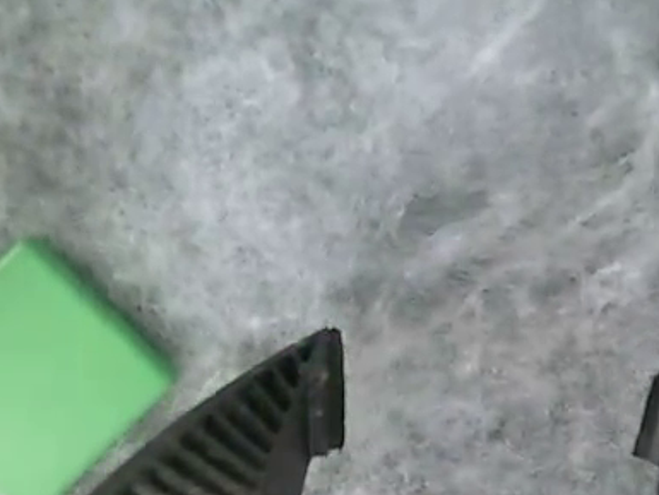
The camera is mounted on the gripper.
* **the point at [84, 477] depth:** 14.9 cm
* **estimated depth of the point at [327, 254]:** 14.1 cm
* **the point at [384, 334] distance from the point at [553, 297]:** 3.2 cm
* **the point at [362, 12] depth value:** 13.4 cm
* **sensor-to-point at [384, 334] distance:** 14.3 cm
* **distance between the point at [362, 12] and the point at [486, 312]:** 5.9 cm
